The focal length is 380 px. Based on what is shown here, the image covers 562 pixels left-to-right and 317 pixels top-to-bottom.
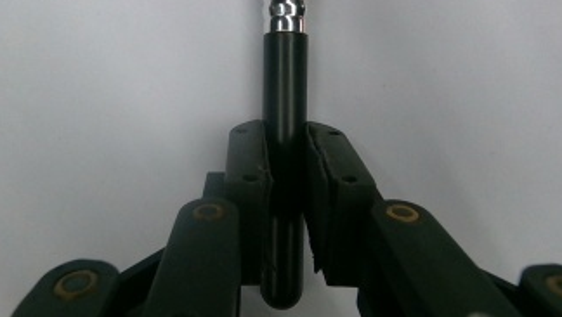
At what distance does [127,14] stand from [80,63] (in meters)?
0.02

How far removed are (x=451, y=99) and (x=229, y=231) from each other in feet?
0.27

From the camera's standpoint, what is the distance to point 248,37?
0.348ft

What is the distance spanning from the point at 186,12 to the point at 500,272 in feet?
0.40

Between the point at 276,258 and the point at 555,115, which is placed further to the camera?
the point at 555,115

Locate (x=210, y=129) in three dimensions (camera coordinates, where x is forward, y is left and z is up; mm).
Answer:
(107, 20, 9)

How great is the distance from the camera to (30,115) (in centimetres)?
10.2

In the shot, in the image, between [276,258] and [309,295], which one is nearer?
[276,258]

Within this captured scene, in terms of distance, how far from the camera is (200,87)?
106 millimetres

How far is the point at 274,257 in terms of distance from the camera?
92 millimetres

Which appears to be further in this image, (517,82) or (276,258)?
(517,82)

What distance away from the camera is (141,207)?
0.353ft

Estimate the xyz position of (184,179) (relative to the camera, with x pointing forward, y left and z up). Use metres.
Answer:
(0.108, 0.028, -0.006)

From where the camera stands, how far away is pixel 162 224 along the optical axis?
109mm

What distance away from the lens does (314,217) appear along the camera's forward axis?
0.273ft

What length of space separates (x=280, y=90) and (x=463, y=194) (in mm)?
68

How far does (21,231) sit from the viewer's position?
0.345 ft

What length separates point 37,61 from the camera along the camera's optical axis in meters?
0.10

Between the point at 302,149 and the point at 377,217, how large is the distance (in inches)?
1.09

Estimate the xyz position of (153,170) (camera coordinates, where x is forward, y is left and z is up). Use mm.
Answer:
(107, 37, -4)
